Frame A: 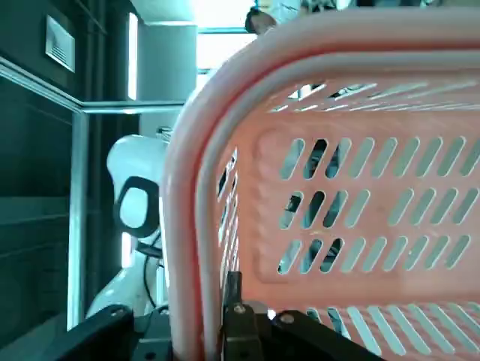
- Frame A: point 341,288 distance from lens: 24.1 centimetres
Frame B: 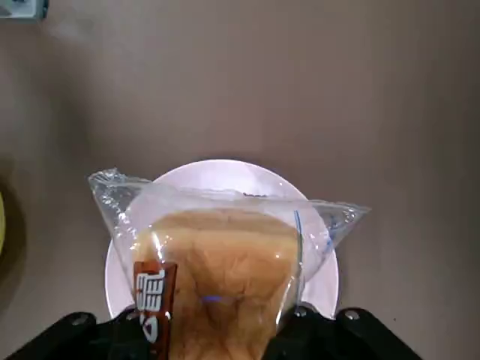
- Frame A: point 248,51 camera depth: 7.3 centimetres
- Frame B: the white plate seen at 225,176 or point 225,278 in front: point 225,278
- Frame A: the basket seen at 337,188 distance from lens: 22.9 centimetres
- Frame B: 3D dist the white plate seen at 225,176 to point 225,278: 13.0 centimetres
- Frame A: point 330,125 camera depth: 23.2 centimetres
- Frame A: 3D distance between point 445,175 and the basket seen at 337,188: 9.4 centimetres
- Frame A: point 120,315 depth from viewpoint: 9.9 centimetres
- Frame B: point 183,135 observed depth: 26.2 centimetres
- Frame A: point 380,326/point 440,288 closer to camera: point 380,326
